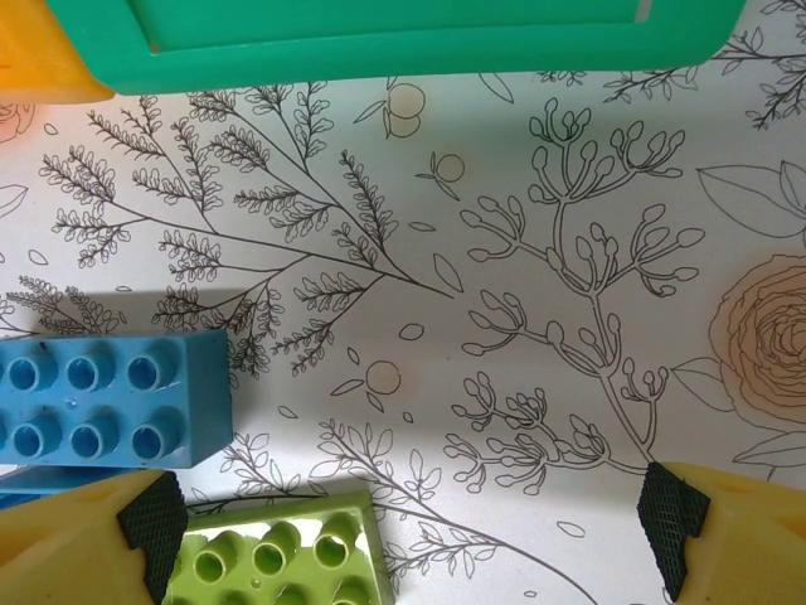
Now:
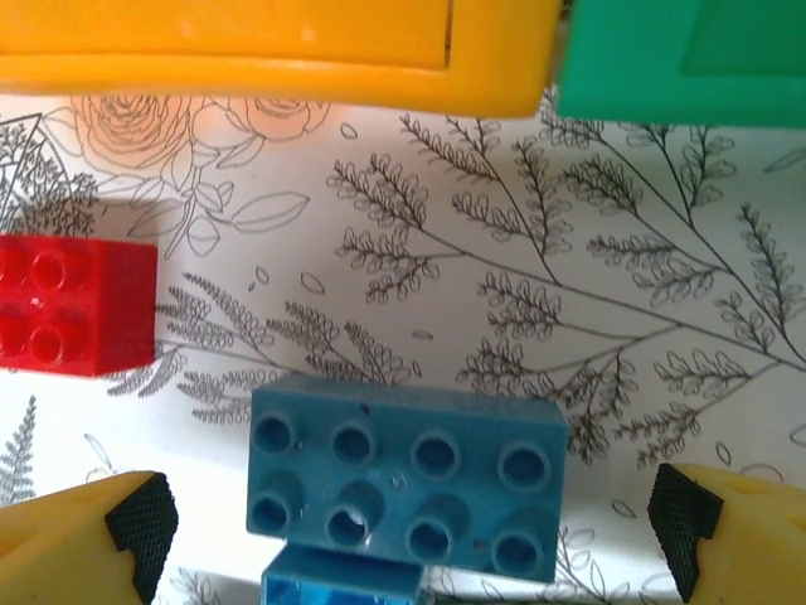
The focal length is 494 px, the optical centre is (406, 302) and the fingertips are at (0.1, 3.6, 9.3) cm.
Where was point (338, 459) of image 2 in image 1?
[16, 387]
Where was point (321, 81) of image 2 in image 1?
out of view
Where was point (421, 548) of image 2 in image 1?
[85, 450]
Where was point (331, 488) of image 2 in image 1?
[22, 412]
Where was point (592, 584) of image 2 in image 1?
[273, 478]
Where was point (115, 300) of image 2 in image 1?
out of view
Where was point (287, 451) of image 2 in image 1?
out of view
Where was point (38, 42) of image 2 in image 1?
out of view
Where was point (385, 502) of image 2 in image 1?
[65, 419]
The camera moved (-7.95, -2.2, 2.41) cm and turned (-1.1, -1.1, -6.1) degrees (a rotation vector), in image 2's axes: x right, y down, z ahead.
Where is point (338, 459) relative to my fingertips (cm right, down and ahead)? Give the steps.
Match in image 1: (16, 387)
Lens distortion: small
Without the rotation = (16, 387) rotated by (1.1, 1.1, 6.1) degrees = (26, 335)
Parallax in x = 26 - 338 = -312 px
Pixels from centre = 26 - 406 = -380 px
Depth = (focal length · move right - pixels from centre · move ahead) / parallax = (494 · (-7.95) - (-380) · 2.41) / (-312) = (-3927.3 - (-915.8)) / (-312) = -3011.5 / (-312) = 9.7 cm
Right of the camera = (x - centre x) · depth / focal length = (338 - 406) · 9.7 / 494 = -1.3 cm
Down from the camera = (y - centre y) · depth / focal length = (459 - 302) · 9.7 / 494 = 3.1 cm
From the fingertips = (right, down, depth) - fingertips = (-1.3, 3.1, 9.7) - (0.1, 3.6, 9.3) = (-1.4, -0.5, 0.4) cm
Would the fingertips close on that exact spot? maybe
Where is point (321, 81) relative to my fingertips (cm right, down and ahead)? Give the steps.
Match in image 1: out of view, so can't triangulate
Estimated depth ≈ 8.3 cm
Right of the camera = (x - centre x) · depth / focal length = (321 - 406) · 8.3 / 494 = -1.4 cm
Down from the camera = (y - centre y) · depth / focal length = (81 - 302) · 8.3 / 494 = -3.7 cm
From the fingertips = (right, down, depth) - fingertips = (-1.4, -3.7, 8.3) - (0.1, 3.6, 9.3) = (-1.5, -7.3, -1.0) cm
Would the fingertips close on that exact spot? no
